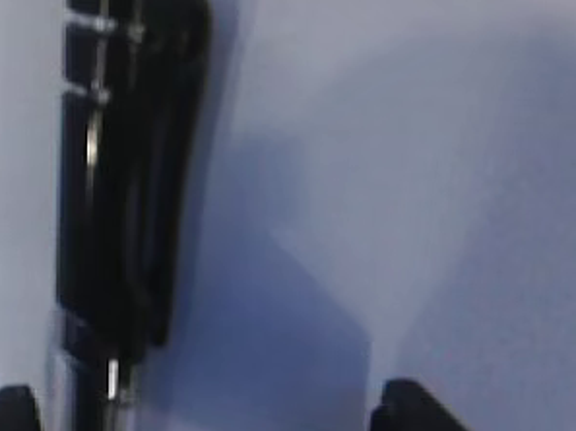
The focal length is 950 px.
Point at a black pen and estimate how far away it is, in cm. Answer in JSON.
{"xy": [136, 24], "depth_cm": 10.0}
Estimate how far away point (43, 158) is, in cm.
11.7
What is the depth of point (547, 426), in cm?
12.5
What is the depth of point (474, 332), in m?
0.12
